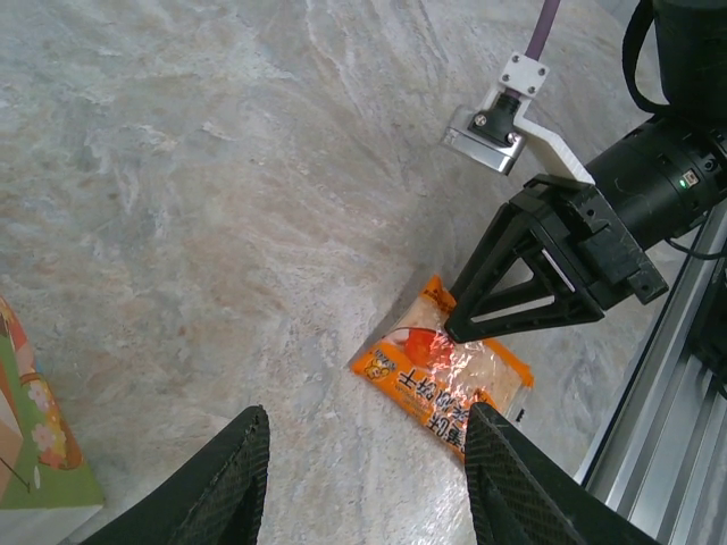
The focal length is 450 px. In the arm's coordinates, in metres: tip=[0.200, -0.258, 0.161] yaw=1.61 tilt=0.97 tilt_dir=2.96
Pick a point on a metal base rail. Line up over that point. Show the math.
Metal base rail: at (670, 387)
Where the gripper would land: (276, 466)
Gap right in the picture ≈ 0.280 m
Gap up in the picture ≈ 0.056 m
Picture right, in the arm's axes = (cos(yaw), sin(yaw)) = (cos(1.61), sin(1.61)) = (-0.039, 0.999)
Picture up, in the arm's axes = (-sin(yaw), cos(yaw)) = (-0.999, -0.039)
Move = gap right × picture right + gap up × picture up = 0.280 × (-0.039, 0.999) + 0.056 × (-0.999, -0.039) = (-0.067, 0.278) m
New position = tip + move = (0.200, -0.258) + (-0.067, 0.278) = (0.133, 0.020) m
Length of the move = √((-0.067)² + 0.278²) = 0.286 m
Lined up already (within 0.02 m)? 0.286 ≥ 0.02, so no
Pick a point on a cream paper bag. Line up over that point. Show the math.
Cream paper bag: at (28, 447)
Where the gripper would land: (276, 466)
Gap right in the picture ≈ -0.092 m
Gap up in the picture ≈ 0.002 m
Picture right, in the arm's axes = (cos(yaw), sin(yaw)) = (cos(1.61), sin(1.61)) = (-0.039, 0.999)
Picture up, in the arm's axes = (-sin(yaw), cos(yaw)) = (-0.999, -0.039)
Move = gap right × picture right + gap up × picture up = -0.092 × (-0.039, 0.999) + 0.002 × (-0.999, -0.039) = (0.002, -0.092) m
New position = tip + move = (0.200, -0.258) + (0.002, -0.092) = (0.202, -0.350) m
Length of the move = √(0.002² + (-0.092)²) = 0.092 m
Lined up already (within 0.02 m)? 0.092 ≥ 0.02, so no
